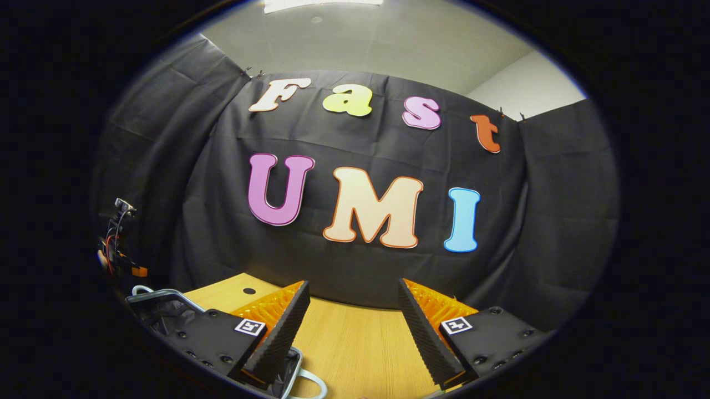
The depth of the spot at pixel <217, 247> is 0.666m.
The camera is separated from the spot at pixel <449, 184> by 0.705m.
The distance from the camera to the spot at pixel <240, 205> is 0.658m.
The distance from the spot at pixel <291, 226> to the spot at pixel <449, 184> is 0.690m.
